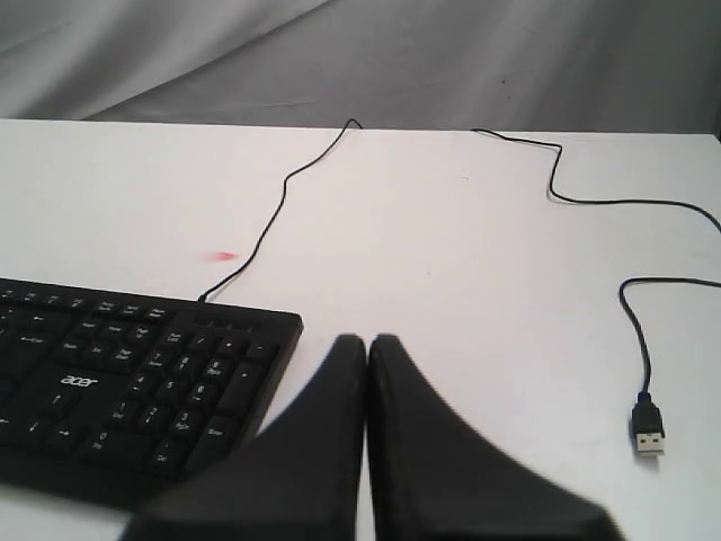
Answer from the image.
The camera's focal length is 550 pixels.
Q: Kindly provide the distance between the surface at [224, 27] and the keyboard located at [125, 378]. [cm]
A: 101 cm
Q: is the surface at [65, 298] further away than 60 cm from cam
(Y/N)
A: N
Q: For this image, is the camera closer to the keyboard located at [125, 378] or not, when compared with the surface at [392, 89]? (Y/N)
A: Y
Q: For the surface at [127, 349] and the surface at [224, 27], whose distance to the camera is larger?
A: the surface at [224, 27]
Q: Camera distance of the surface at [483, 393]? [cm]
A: 34 cm
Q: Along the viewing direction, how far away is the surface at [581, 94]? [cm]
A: 117 cm
